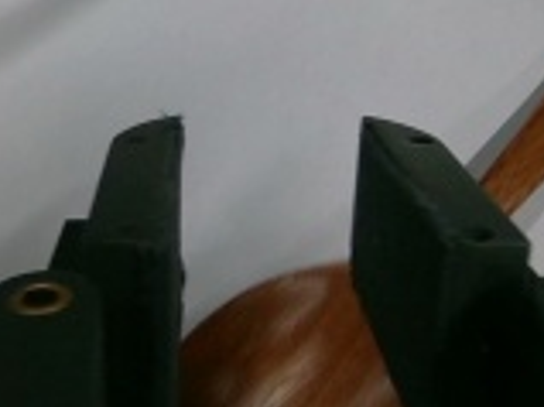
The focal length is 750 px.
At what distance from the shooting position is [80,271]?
74 mm

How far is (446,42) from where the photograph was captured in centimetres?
17.7

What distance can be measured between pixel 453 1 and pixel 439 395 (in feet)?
0.413

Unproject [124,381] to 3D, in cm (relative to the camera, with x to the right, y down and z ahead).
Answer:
(-1.5, 1.8, 7.6)

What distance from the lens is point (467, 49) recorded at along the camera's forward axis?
0.579 ft

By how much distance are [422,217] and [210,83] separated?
89mm

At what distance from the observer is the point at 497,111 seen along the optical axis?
17.0cm

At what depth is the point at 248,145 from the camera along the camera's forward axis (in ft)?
0.511

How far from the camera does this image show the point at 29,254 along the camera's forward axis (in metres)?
0.138

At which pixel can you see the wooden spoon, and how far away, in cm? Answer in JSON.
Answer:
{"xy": [302, 405], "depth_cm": 11.6}

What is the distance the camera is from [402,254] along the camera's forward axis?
0.087m

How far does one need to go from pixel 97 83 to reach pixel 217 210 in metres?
0.039

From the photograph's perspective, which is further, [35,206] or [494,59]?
[494,59]

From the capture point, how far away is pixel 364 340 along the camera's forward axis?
0.125 metres

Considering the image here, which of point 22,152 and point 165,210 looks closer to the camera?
point 165,210

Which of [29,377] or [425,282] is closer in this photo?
[29,377]

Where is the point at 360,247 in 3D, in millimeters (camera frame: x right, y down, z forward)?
(12, 6, 103)
